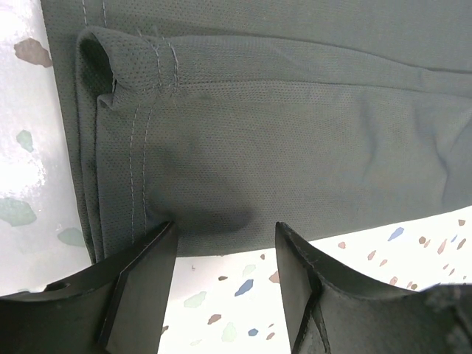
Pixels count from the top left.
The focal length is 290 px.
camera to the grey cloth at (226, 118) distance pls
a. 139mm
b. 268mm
a
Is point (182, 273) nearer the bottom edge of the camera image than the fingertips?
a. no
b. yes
b
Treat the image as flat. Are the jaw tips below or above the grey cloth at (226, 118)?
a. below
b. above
a
